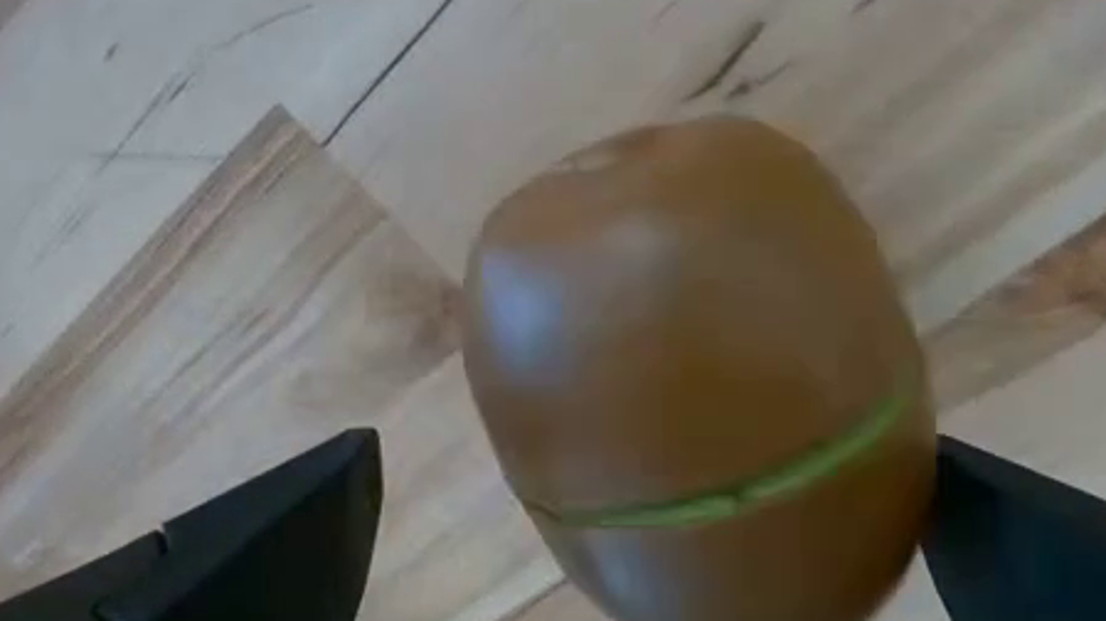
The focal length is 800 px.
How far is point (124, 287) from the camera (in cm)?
12.1
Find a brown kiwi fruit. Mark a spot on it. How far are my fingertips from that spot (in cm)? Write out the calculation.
Where the fingertips would meet: pixel (640, 475), depth ≈ 11.0 cm
Brown kiwi fruit: pixel (698, 388), depth ≈ 8.3 cm
Forward = object depth - fingertip depth = 8.3 - 11.0 = -2.7 cm
Right of the fingertips ≈ 0.4 cm
Down from the fingertips ≈ -1.4 cm
Straight-line distance = sqrt(forward^2 + right^2 + down^2) = sqrt((-2.7)^2 + 0.4^2 + (-1.4)^2) = 3.1 cm
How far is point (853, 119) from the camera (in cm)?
10.8
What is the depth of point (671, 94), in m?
0.107
